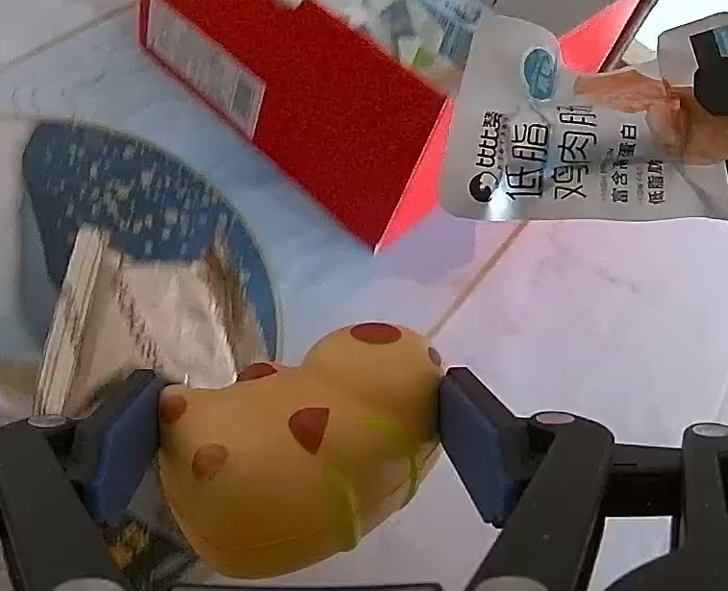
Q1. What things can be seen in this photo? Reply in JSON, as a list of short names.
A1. ["yellow toy with reddish-brown spots", "red box", "white pouch with Chinese writing", "crumpled pale packet", "round blue speckled item", "black gripper with blue pads"]

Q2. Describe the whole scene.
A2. A black gripper with blue pads holds a rounded yellow toy with reddish-brown spots above a pale tiled surface. Behind it are a red box with packets inside and a white pouch with Chinese writing. On the left, a crumpled pale packet lies over a round blue speckled item.

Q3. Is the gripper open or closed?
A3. Partly open, closed around an object

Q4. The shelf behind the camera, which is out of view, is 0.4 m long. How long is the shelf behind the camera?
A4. 0.4 m

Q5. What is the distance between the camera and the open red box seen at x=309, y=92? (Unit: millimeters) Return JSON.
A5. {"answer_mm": 348}

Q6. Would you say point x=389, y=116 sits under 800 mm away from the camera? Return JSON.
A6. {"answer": true}

